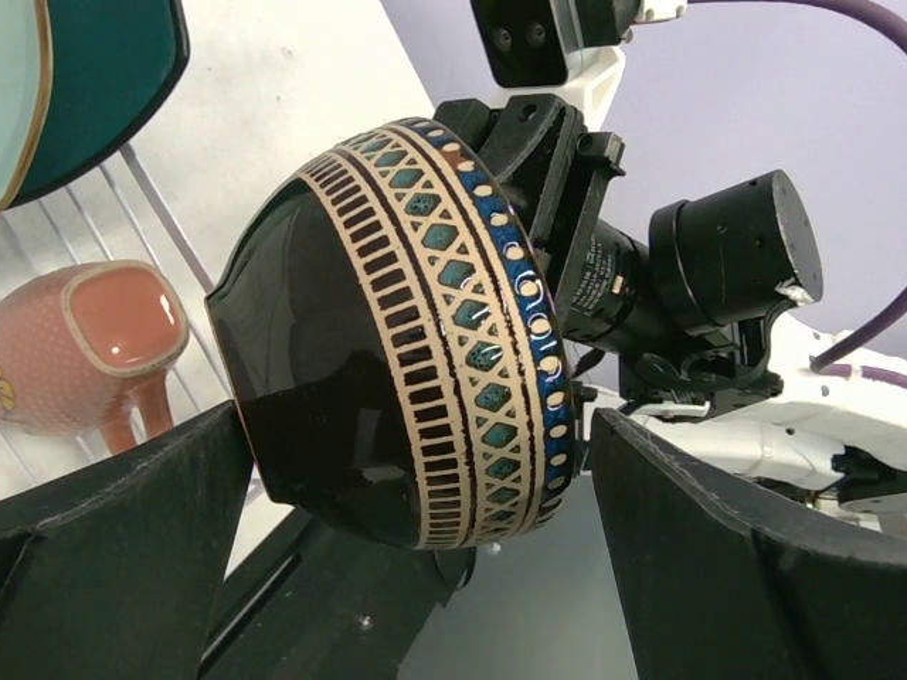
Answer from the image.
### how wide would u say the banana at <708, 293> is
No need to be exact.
No banana in view, so I can't say.

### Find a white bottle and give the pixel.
I can't spot any white bottle.

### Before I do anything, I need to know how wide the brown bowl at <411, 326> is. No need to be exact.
approx. 0.07 m

